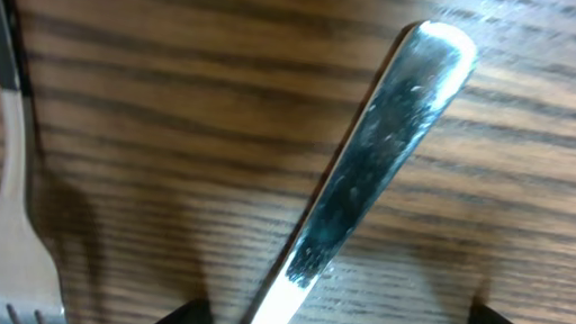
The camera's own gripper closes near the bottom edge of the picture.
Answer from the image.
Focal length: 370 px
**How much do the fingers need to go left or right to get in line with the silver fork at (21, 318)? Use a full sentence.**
The off-center distance of the silver fork at (21, 318) from the gripper centerline is 75mm to the left.

